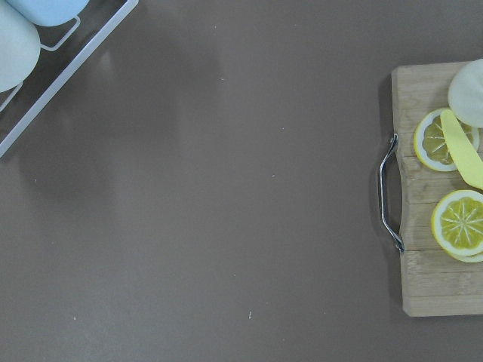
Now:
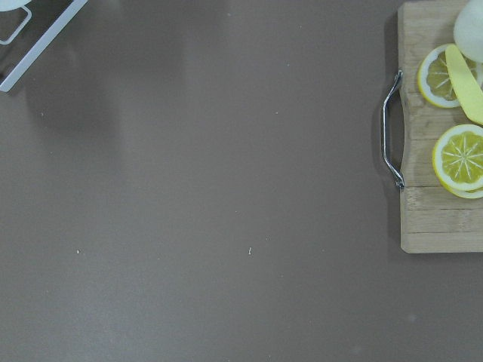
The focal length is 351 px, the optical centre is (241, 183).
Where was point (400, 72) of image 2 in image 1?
[395, 135]
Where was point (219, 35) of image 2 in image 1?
[213, 99]
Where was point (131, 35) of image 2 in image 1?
[124, 100]
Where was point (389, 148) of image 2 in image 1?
[387, 209]
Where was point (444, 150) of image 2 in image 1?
[443, 216]
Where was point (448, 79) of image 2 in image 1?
[444, 143]
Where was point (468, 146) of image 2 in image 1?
[467, 212]
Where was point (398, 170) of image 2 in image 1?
[397, 233]
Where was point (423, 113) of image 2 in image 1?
[420, 177]
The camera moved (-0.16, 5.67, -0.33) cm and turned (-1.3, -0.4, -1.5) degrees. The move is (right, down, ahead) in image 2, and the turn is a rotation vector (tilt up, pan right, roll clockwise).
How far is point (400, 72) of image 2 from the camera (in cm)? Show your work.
In image 1: (395, 135)
Lens distortion: small
Corrected for the turn = (395, 135) rotated by (1.3, 0.4, 1.5) degrees = (400, 131)
Parallax in y = 131 - 72 = 59 px
Pixels from centre = 131 - 183 = -52 px
Depth = (focal length * move down - pixels from centre * move ahead) / parallax = (351 * 5.67 - (-52) * (-0.33)) / 59 = (1990.17 - 17.16) / 59 = 1973.01 / 59 = 33.4 cm
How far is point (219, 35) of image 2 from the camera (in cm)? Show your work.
In image 1: (213, 99)
Lens distortion: small
Corrected for the turn = (213, 99) rotated by (1.3, 0.4, 1.5) degrees = (218, 90)
Parallax in y = 90 - 35 = 55 px
Pixels from centre = 90 - 183 = -93 px
Depth = (focal length * move down - pixels from centre * move ahead) / parallax = (351 * 5.67 - (-93) * (-0.33)) / 55 = (1990.17 - 30.69) / 55 = 1959.48 / 55 = 35.6 cm
